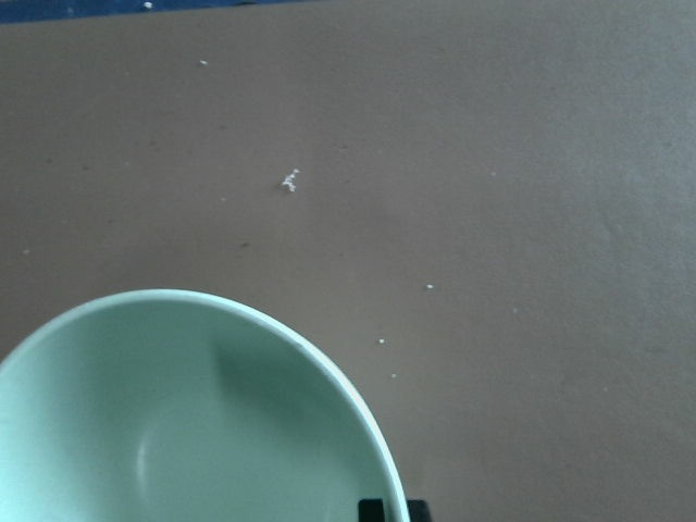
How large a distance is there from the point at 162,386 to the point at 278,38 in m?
0.14

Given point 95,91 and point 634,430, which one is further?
point 95,91

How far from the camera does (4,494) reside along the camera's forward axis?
15.4 cm

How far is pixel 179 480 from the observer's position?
18.4 cm

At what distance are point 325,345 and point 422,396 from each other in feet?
0.13

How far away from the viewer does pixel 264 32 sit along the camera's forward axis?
19.8 cm

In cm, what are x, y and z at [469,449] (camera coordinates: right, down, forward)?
(4.3, 6.8, 17.9)

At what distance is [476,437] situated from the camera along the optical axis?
179 millimetres

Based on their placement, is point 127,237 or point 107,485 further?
point 127,237

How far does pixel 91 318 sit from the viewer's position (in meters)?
0.17

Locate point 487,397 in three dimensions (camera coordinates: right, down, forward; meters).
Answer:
(0.049, 0.049, 0.179)

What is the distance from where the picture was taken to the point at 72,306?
0.662ft

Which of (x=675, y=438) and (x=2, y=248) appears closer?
(x=675, y=438)

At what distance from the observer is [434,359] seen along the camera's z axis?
0.18 m

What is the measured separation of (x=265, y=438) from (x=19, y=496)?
0.258 ft

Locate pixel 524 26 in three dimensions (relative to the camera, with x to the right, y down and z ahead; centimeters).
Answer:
(6.4, -8.6, 18.5)

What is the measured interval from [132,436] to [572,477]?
0.513 ft

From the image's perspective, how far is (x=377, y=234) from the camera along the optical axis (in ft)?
0.61

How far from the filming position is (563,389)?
17.6 cm

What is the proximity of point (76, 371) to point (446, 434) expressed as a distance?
0.422 ft

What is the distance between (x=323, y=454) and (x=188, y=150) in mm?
127
